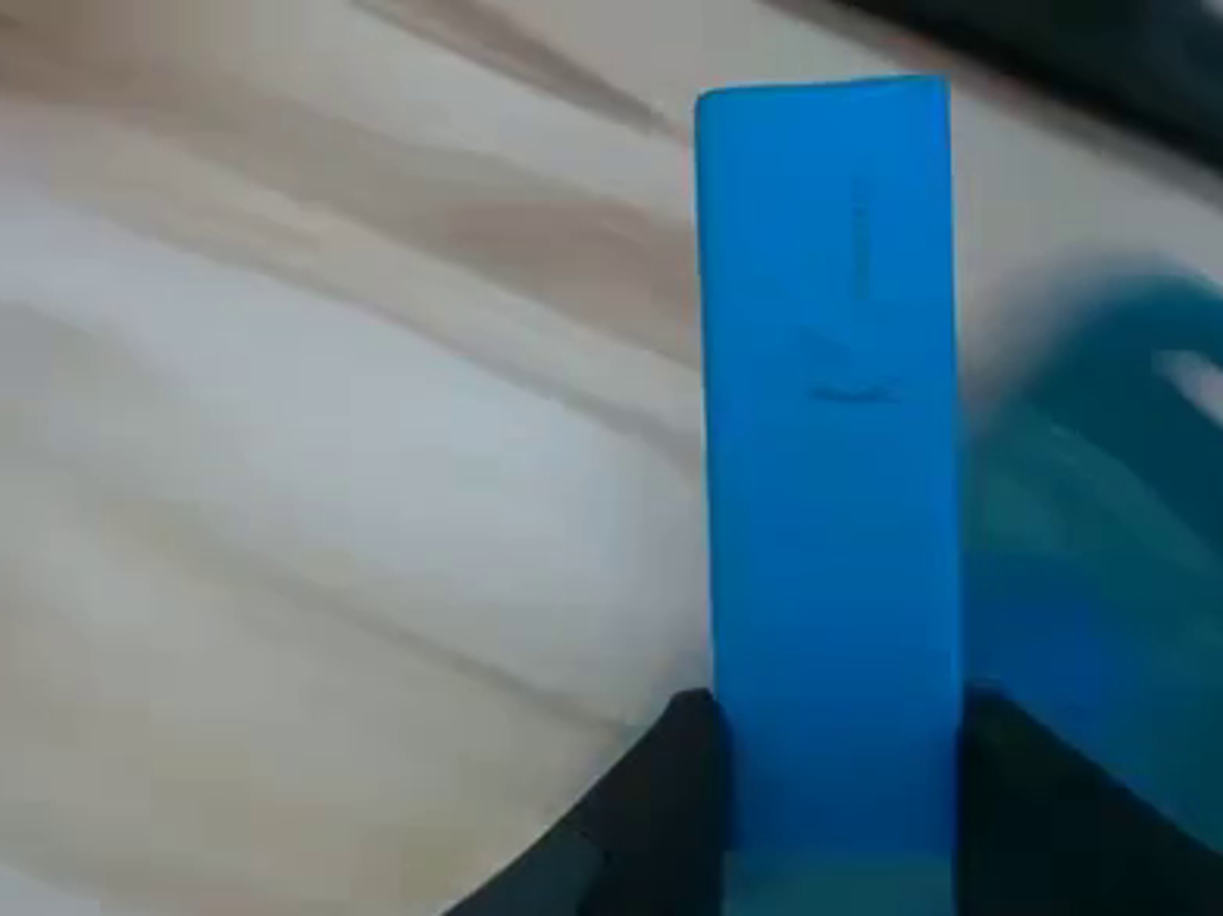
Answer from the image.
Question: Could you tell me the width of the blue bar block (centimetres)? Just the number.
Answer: 2.3

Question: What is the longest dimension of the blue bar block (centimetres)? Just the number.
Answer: 7.1

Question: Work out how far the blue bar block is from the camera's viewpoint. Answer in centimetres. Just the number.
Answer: 9.4

